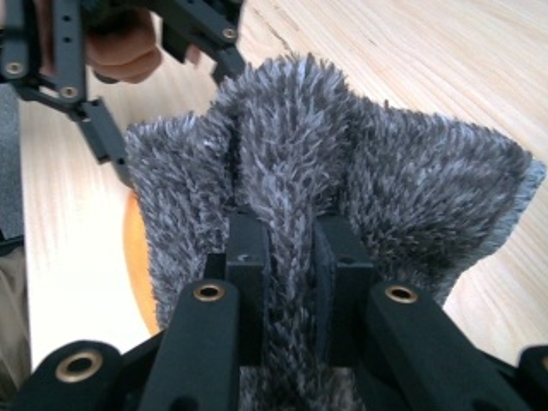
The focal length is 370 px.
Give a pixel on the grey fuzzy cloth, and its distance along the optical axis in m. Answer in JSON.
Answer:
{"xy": [399, 180], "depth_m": 0.091}

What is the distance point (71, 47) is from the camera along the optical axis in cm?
15.2

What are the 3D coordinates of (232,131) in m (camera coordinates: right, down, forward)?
(-0.010, -0.017, 0.087)

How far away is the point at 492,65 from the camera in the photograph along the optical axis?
0.360 m

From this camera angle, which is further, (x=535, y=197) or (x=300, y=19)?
(x=300, y=19)

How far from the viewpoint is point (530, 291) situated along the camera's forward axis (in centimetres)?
23.1

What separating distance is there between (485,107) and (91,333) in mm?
346

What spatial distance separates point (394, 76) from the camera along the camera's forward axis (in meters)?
0.350

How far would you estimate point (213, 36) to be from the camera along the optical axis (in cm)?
17.5

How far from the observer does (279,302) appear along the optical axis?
3.29 inches

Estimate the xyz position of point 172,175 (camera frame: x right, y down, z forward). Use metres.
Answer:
(-0.024, -0.007, 0.087)

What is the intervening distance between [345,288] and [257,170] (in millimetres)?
32

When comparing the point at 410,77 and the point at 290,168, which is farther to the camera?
the point at 410,77

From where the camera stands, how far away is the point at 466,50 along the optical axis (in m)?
0.373

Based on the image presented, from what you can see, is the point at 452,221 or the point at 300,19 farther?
the point at 300,19

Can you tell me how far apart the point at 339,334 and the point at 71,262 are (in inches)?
8.58

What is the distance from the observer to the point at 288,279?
0.274 ft
